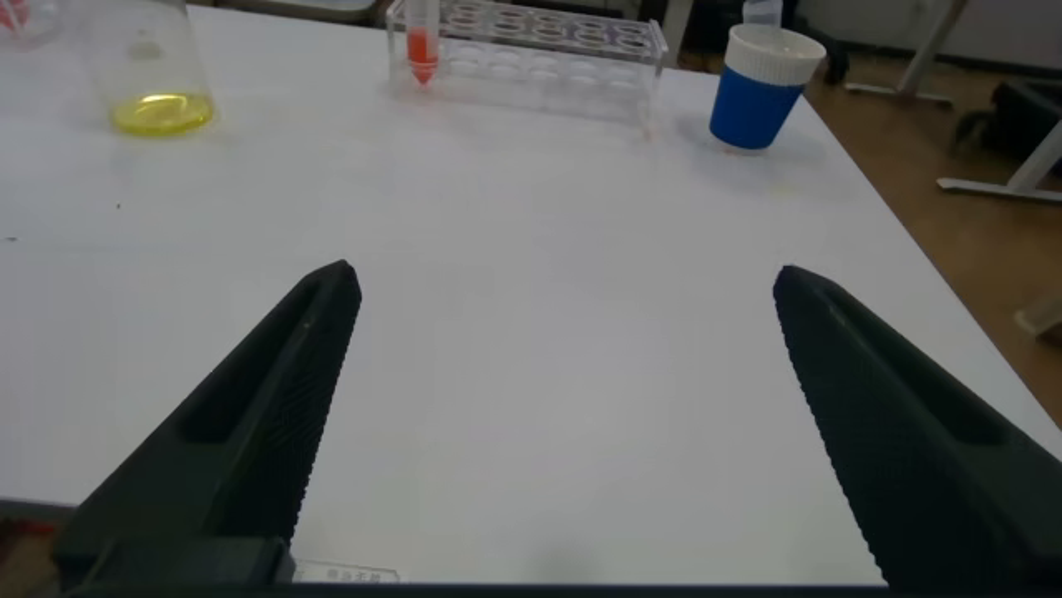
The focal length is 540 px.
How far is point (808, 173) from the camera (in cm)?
47.3
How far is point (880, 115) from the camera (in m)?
2.56
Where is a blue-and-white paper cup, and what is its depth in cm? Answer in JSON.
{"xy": [772, 55], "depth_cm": 41.7}
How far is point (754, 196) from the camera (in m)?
0.44
